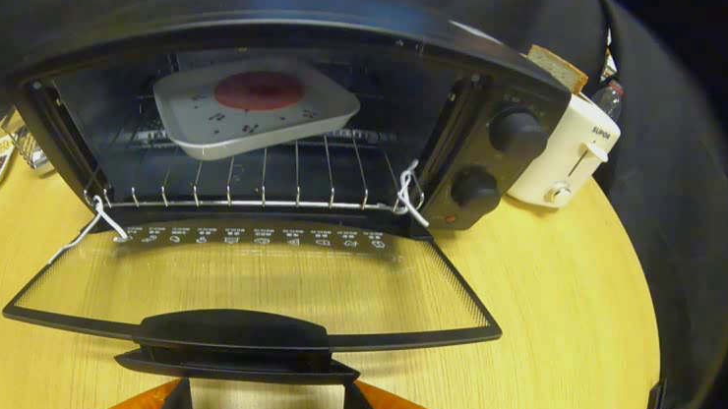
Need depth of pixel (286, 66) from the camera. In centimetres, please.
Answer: around 30.8 cm
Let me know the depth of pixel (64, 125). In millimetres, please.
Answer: around 116 mm
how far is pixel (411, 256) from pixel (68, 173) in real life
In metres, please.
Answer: around 0.248 m
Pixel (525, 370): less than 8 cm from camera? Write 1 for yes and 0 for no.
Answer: 0
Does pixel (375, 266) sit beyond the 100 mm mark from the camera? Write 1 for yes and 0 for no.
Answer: 1
